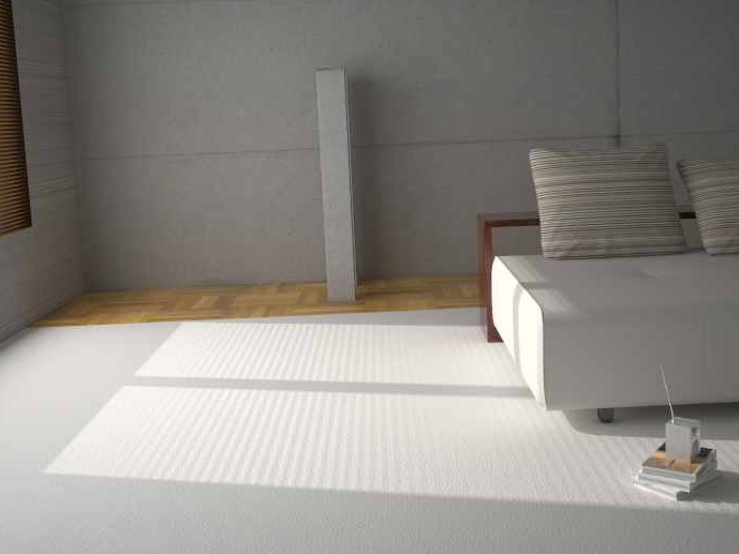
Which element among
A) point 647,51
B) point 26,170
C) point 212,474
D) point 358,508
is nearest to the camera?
point 358,508

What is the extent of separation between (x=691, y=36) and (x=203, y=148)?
4.07 m

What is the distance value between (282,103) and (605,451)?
15.6 ft

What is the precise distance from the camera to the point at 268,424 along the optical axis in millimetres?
4251

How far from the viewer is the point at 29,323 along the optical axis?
6.66 m

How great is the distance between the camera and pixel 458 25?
7550 mm

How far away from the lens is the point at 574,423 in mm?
4054

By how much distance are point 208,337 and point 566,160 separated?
248 centimetres

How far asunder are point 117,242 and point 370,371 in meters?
3.59

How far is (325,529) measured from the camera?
315cm

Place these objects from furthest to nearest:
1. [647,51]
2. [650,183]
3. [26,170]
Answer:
[647,51]
[26,170]
[650,183]

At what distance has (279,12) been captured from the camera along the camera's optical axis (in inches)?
297

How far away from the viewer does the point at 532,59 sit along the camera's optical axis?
24.9 feet

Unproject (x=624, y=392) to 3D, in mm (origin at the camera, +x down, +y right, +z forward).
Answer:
(480, 1059, 3925)

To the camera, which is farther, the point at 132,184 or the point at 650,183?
the point at 132,184

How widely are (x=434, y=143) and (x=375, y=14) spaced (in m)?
1.14

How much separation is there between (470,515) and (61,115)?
5474 mm

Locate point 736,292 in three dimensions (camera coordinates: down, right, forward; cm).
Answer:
(6, 159, 406)

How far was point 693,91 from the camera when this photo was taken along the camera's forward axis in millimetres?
7622

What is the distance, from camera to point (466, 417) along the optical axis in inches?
166

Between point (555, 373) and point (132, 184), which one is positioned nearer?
point (555, 373)

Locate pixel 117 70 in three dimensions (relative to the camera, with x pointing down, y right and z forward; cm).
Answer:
(-167, -203, 763)

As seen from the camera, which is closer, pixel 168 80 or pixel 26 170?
pixel 26 170
